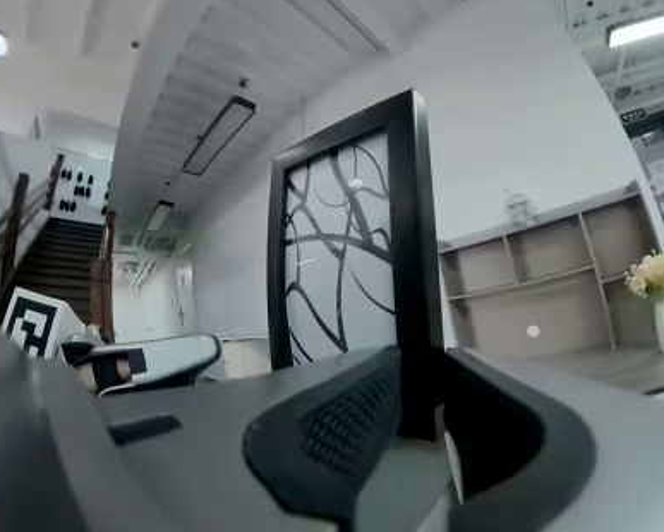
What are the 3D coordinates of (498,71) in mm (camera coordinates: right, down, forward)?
(804, -1026, 919)

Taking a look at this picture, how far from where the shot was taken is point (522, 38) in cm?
79.4

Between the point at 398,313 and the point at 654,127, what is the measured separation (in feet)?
13.513

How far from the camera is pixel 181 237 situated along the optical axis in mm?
4843

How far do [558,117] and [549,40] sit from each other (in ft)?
1.649

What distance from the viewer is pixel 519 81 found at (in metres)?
0.846

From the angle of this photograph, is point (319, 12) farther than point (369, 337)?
Yes

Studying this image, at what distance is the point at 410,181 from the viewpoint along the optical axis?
0.358 ft

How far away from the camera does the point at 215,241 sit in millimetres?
3475

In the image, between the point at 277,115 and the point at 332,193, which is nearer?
the point at 332,193

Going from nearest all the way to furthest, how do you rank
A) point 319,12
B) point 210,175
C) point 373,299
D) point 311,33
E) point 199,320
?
point 373,299 → point 319,12 → point 311,33 → point 210,175 → point 199,320

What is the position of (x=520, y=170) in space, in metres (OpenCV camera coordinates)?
(0.826, -0.421, 0.891)

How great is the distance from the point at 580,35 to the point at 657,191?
7.675 ft

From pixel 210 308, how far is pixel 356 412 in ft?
12.685

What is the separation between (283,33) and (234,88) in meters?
0.694

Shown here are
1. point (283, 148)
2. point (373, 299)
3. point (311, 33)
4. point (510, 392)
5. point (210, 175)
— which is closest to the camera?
point (510, 392)

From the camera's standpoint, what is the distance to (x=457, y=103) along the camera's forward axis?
110.8 centimetres

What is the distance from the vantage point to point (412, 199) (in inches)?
4.30

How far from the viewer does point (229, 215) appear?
317.0 cm

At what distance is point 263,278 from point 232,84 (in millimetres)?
1686

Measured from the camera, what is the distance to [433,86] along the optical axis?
1216 mm

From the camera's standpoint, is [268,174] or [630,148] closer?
[630,148]

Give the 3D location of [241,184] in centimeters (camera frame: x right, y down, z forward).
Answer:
(-107.5, -89.6, 298.4)
